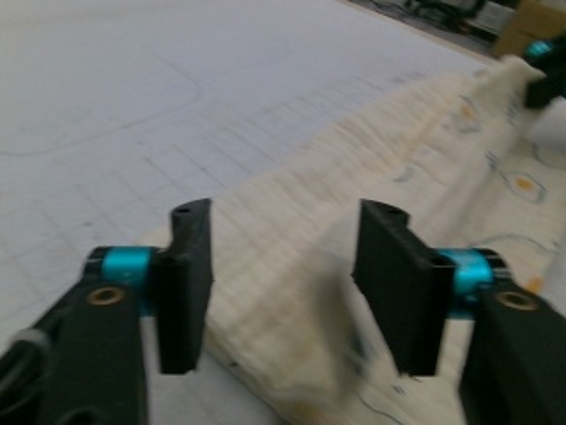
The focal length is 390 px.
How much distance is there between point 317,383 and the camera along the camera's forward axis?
0.10 metres

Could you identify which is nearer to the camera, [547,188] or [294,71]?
[547,188]

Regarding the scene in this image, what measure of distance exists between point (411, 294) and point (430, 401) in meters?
0.06

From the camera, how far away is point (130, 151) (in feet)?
0.67

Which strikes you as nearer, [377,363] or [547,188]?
[377,363]

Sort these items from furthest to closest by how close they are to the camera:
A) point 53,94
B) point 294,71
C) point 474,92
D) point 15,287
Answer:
point 294,71 → point 474,92 → point 53,94 → point 15,287

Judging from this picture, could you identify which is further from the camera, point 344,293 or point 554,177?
point 554,177

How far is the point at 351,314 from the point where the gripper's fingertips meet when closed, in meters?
0.04

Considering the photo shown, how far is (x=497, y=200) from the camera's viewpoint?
24.9 centimetres

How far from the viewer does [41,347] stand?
2.23 inches

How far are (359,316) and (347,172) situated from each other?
0.318 ft

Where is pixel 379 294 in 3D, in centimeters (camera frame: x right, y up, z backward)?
(2.3, -2.0, -9.5)

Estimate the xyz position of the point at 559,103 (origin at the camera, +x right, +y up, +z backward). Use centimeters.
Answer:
(27.3, 10.8, -40.5)

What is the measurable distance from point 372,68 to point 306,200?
0.779 feet

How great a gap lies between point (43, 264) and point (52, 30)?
23.8cm

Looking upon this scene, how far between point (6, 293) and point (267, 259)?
3.85 inches

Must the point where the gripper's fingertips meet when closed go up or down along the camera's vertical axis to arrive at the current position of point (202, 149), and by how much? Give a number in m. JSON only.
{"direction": "up", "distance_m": 0.044}

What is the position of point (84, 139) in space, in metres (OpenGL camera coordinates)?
(-0.110, 0.041, -0.203)

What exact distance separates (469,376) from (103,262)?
7.3 centimetres

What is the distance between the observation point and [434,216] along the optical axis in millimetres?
192

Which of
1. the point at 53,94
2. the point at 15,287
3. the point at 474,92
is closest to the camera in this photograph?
the point at 15,287

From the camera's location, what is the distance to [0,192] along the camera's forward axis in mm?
164

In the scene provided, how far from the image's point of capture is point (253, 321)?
11.5 cm

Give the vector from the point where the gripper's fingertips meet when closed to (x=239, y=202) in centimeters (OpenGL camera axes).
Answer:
(-2.0, 1.2, -7.0)

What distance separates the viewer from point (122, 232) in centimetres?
16.4

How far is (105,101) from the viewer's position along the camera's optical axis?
0.23m

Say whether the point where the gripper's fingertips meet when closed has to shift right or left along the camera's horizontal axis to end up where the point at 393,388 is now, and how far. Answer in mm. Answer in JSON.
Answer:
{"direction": "right", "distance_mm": 34}
